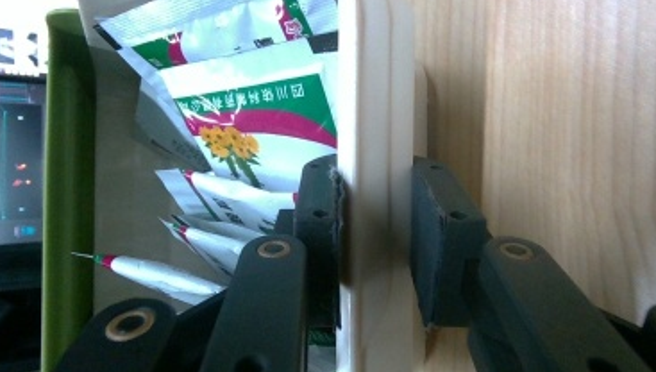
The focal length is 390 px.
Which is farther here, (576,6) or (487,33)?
(487,33)

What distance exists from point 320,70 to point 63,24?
103 mm

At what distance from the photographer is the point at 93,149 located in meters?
0.158

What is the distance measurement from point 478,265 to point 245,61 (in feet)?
0.226

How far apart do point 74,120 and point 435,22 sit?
0.142 metres

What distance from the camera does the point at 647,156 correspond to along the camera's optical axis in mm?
85

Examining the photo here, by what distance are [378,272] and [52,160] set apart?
0.413 ft

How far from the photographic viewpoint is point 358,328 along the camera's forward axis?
8.7 cm

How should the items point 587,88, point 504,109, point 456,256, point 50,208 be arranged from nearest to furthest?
point 456,256, point 587,88, point 504,109, point 50,208

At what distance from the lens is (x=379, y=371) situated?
0.093 metres

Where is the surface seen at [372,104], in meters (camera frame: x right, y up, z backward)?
(0.010, 0.018, -0.084)

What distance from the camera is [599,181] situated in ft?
0.307

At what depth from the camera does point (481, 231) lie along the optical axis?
7.3cm

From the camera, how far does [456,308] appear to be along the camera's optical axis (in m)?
0.078

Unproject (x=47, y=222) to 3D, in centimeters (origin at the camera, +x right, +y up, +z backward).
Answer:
(-10.1, -1.3, -14.0)

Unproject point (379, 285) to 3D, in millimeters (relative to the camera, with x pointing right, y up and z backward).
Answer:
(12, -23, -91)

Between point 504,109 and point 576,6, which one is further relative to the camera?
point 504,109

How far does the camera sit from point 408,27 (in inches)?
3.52

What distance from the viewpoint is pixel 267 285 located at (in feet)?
0.204

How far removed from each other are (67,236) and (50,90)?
0.054 meters

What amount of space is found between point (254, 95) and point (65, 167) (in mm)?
92

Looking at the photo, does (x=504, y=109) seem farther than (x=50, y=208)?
No

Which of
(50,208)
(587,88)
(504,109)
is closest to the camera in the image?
(587,88)
